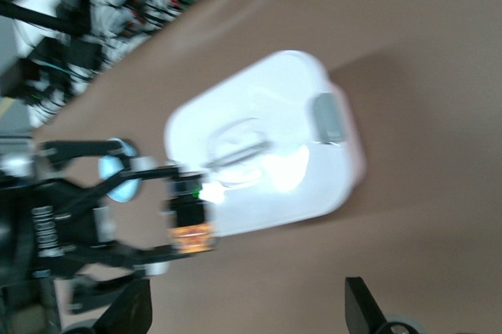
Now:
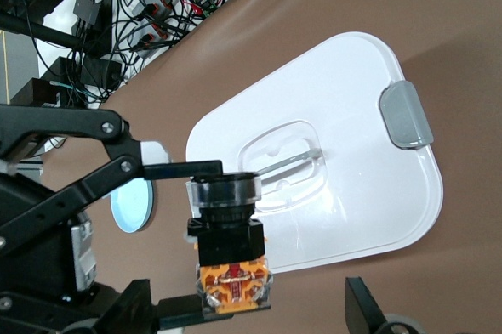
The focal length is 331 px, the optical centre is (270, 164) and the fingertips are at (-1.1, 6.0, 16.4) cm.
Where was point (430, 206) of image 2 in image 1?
[344, 185]
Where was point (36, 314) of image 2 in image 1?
[82, 255]
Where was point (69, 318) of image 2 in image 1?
[98, 256]
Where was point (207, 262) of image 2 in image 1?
[173, 225]
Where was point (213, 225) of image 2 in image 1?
[175, 205]
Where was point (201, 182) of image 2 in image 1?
[166, 181]
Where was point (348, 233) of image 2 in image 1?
[288, 203]
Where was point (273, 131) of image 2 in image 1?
[234, 125]
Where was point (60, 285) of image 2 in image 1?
[91, 240]
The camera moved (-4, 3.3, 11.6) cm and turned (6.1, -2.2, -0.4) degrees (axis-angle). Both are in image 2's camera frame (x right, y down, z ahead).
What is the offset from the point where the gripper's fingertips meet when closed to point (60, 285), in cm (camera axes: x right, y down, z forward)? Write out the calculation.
In image 1: (91, 240)
Lens distortion: small
Corrected for the turn = (91, 240) rotated by (-6.1, 2.2, 0.4) degrees = (101, 275)
Disparity in x = 101 − 60 = 41 px
Pixels from centre = 101 − 270 = -169 px
Depth = (focal length × move right − pixels from centre × move ahead) / disparity = (331 × (-4) − (-169) × 11.6) / 41 = (-1324 − (-1960.4)) / 41 = 636.4 / 41 = 15.5 cm
Right of the camera = (x − centre x) × depth / focal length = (60 − 270) × 15.5 / 331 = -9.8 cm
Down from the camera = (y − centre y) × depth / focal length = (285 − 164) × 15.5 / 331 = 5.7 cm
Offset = (right, down, depth) − fingertips = (-9.8, 5.7, 15.5) − (-1.1, 6.0, 16.4) = (-8.7, -0.3, -0.9) cm
If I closed now, would that point be between the fingertips? no
